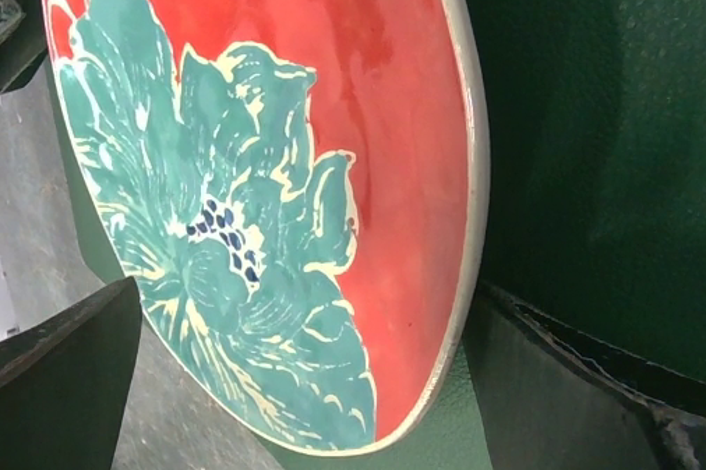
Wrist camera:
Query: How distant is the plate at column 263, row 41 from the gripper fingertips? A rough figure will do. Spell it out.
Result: three inches
